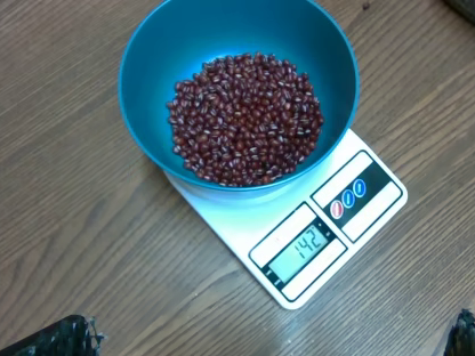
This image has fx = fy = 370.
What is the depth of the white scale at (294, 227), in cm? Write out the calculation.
Physical size ≈ 14.9 cm
Edge pixels: (229, 246), (354, 134)
Size in pixels = √((354 − 229)² + (246 − 134)²) = 168 px
Depth = focal length × physical size ÷ size in pixels = 370 × 14.9 ÷ 168 = 32.8 cm
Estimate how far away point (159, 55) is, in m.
0.29
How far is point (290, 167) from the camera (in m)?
0.30
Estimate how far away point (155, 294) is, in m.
0.31
